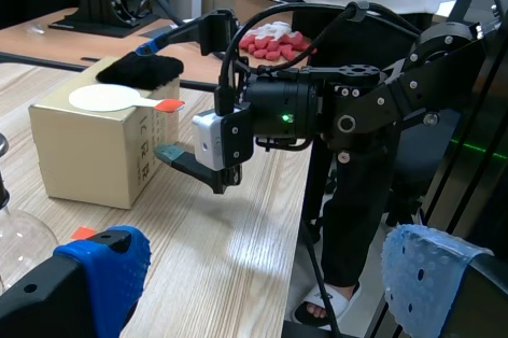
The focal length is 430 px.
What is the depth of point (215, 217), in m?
0.456
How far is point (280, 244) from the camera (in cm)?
42.9
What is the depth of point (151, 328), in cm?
33.5
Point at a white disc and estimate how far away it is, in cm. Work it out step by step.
Location: (94, 98)
Opposite edges: (69, 97), (139, 97)
Apparent span = 139 - 69 = 70 px
Physical span ≈ 6.8 cm
Depth = focal length × physical span / apparent span = 430 × 6.8 / 70 = 41.8 cm
